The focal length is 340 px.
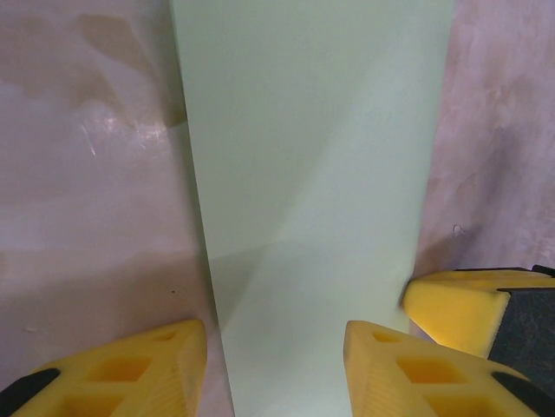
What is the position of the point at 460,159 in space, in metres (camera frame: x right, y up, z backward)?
(0.089, 0.025, -0.160)

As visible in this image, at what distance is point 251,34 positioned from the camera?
80mm

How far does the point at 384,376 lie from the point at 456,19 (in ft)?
0.44

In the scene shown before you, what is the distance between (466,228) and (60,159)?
0.621ft

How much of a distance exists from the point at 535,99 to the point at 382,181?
0.482ft

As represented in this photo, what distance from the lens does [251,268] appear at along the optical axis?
0.10 meters

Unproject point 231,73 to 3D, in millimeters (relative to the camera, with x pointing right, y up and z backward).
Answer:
(-9, 32, -79)

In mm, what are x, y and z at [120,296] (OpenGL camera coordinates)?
(-35, -19, -77)

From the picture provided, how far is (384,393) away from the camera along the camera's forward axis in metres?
0.06

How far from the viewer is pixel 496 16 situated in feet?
0.48

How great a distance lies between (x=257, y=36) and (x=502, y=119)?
6.22 inches

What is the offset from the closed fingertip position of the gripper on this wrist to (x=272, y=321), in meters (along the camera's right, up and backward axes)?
(-0.001, 0.000, -0.014)

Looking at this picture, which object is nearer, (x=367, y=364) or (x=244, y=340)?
(x=367, y=364)

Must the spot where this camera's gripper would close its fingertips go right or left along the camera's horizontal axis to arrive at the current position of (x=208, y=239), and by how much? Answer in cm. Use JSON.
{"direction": "left", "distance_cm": 1.7}

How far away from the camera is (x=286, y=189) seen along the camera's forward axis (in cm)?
9.7

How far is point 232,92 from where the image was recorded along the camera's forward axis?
81 mm

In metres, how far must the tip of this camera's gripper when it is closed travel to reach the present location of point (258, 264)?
0.02

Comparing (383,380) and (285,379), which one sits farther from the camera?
(285,379)

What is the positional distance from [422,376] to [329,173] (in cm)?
6.0

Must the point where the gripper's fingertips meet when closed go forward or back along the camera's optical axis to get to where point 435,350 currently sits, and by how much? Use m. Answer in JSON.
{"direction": "back", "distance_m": 0.021}

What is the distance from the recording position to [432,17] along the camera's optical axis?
12.0 centimetres

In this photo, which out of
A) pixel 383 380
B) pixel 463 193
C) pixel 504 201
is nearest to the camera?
pixel 383 380

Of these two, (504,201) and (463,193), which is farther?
(504,201)

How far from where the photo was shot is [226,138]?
83mm

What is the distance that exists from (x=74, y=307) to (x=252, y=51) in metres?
0.07

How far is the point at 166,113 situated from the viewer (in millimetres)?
73

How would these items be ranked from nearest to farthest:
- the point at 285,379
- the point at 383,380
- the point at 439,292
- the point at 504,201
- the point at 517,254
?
the point at 383,380 → the point at 285,379 → the point at 439,292 → the point at 504,201 → the point at 517,254
